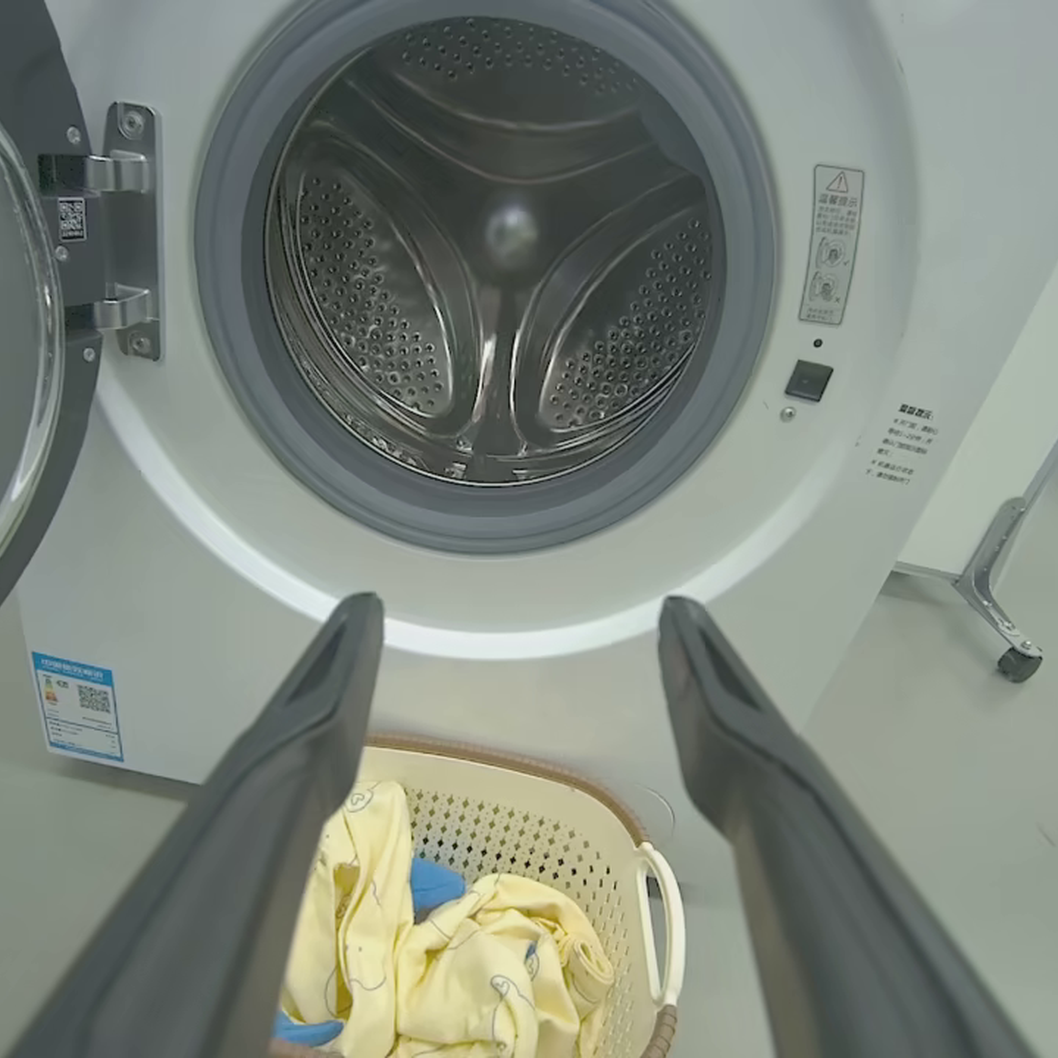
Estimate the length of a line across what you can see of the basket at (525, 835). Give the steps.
Physical size ~ 22.9 cm
Endpoints: (443, 744), (675, 1001)
Size in pixels = sqrt((675 - 443)**2 + (1001 - 744)**2) = 346 px
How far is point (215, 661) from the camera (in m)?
0.53
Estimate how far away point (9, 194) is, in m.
0.27
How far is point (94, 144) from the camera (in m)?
0.38
